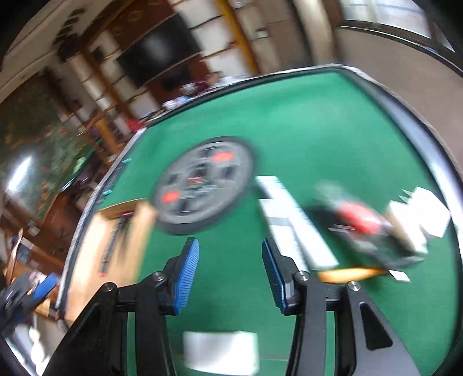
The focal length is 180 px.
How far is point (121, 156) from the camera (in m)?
0.614
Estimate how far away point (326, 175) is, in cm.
21.1
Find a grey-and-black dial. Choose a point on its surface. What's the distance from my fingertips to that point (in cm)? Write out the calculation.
Where the fingertips would meet: pixel (232, 244), depth ~ 12.9 cm
Grey-and-black dial: pixel (202, 185), depth ~ 29.5 cm
Forward = object depth - fingertip depth = 29.5 - 12.9 = 16.6 cm
Right of the fingertips ~ -4.8 cm
Down from the fingertips ~ -5.2 cm
Distance = sqrt(forward**2 + right**2 + down**2) = sqrt(16.6**2 + (-4.8)**2 + (-5.2)**2) = 18.0 cm
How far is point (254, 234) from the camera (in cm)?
20.5
